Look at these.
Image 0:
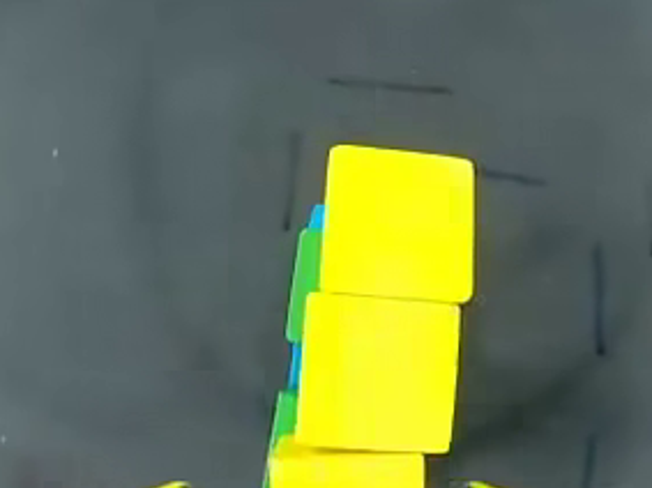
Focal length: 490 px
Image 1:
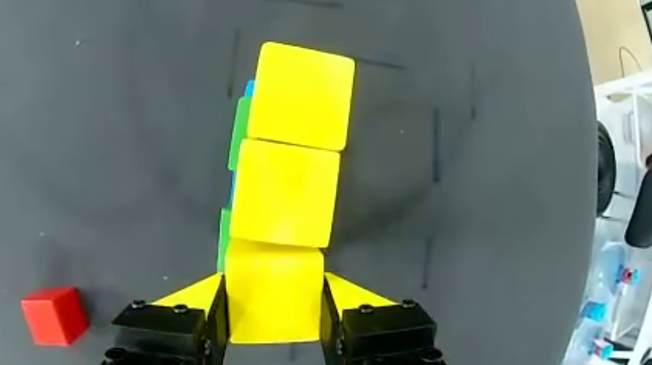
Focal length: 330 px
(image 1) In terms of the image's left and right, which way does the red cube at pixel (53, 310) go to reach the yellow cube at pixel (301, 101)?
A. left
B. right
B
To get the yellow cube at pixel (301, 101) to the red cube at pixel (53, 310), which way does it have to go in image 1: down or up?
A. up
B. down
B
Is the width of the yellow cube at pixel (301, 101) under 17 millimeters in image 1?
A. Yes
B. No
B
